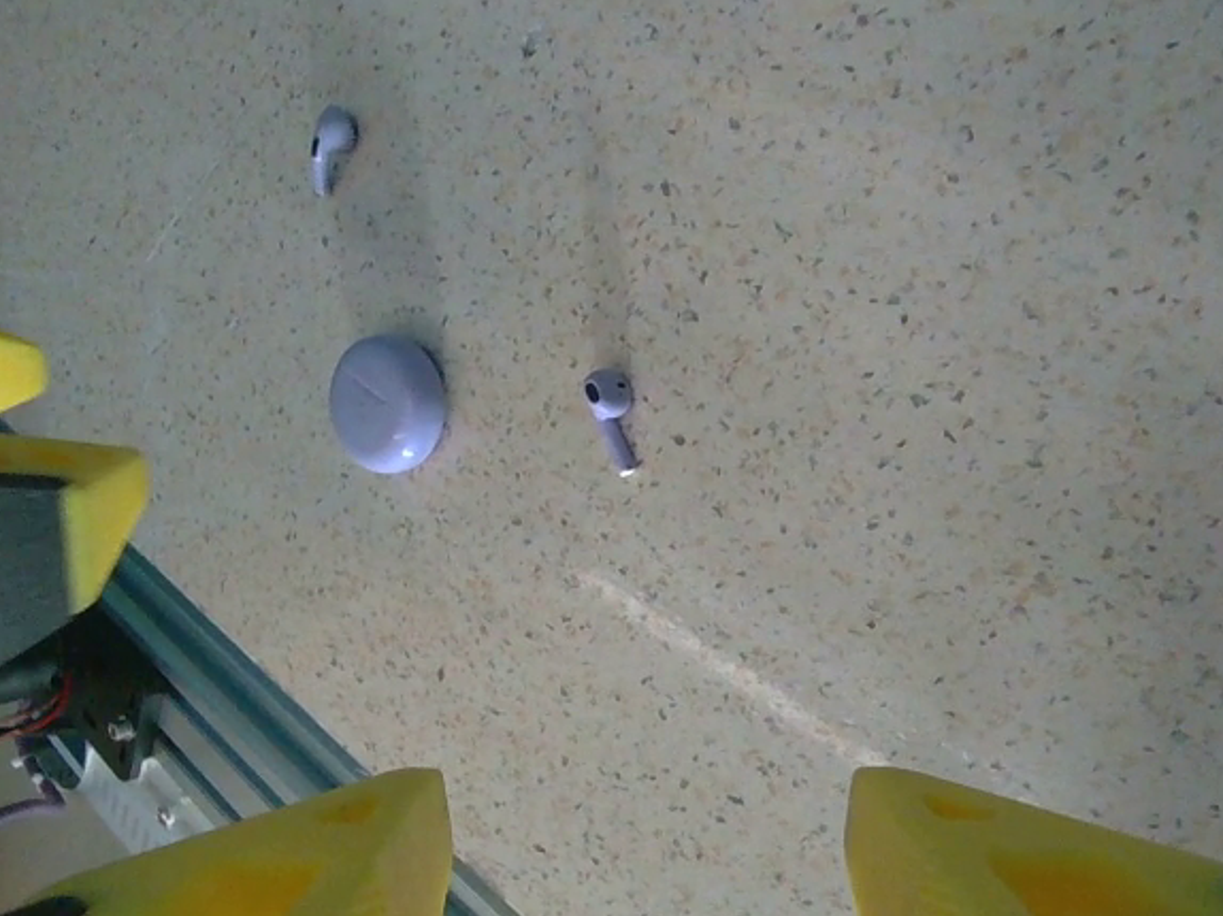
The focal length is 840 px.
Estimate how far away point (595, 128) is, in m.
0.257
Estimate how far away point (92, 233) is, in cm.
42.5
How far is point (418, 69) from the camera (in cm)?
29.4
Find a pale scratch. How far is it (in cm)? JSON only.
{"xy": [774, 701], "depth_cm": 24.4}
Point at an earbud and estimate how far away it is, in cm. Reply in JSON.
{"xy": [335, 133], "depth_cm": 30.7}
